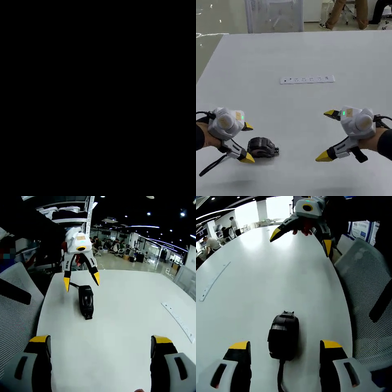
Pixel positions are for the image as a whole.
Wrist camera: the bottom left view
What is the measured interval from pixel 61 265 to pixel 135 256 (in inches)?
184.43

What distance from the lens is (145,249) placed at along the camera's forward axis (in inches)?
187.60

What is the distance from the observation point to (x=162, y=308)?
34.8cm

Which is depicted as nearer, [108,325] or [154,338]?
[154,338]

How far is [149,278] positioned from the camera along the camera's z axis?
2.134 feet

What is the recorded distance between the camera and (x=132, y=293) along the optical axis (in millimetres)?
432

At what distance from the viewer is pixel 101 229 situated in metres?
5.047

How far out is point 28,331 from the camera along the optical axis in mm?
198

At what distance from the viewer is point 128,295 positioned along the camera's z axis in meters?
0.413

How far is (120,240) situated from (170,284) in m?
5.961

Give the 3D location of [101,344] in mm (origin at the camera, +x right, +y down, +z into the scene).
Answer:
(10, 140, 212)

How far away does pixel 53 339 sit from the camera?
0.672 feet

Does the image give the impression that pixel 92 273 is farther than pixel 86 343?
Yes

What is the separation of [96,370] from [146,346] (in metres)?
0.165

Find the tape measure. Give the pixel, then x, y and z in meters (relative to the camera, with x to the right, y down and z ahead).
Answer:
(86, 300), at (-0.037, 0.021, 0.263)

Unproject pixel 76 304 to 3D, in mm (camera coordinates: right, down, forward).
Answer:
(-86, 41, 334)

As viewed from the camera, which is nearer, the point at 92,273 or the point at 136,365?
the point at 136,365

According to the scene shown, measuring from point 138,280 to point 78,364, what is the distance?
2.020 feet
